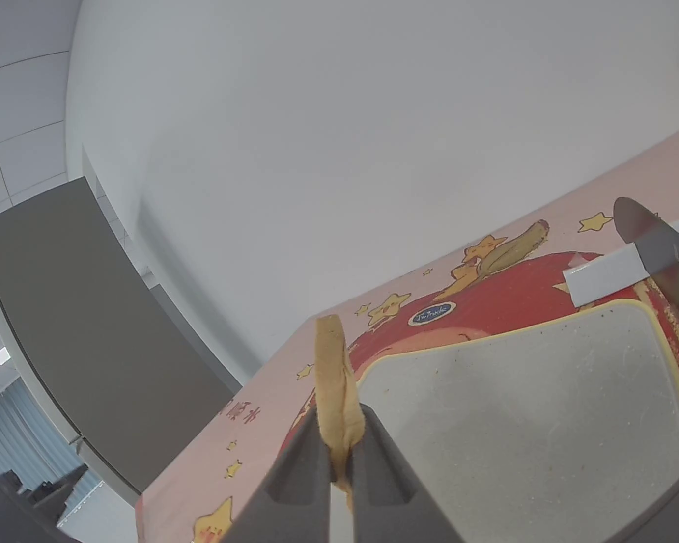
**Question:** Give me the depth of the surface at [312, 251]. No need to be exact.
**Answer:** 59 centimeters

**Question:** More than 20 centimeters between the camera and the surface at [465, 480]? (Y/N)
**Answer:** N

**Question:** Give an estimate of the distance between the surface at [312, 251] and the surface at [131, 138]. No need to be exact.
**Answer:** 93 centimeters

**Question:** Say the depth of the surface at [462, 495]. No need to be exact.
**Answer:** 10 centimeters

**Question:** The surface at [563, 381] or the surface at [325, 116], farther from camera?
**Answer:** the surface at [325, 116]

**Question:** What depth does the camera see the surface at [239, 343] at? No need to be exact.
**Answer:** 103 centimeters

**Question:** Is the surface at [131, 138] more distant from the camera than 200 centimeters? (Y/N)
**Answer:** N

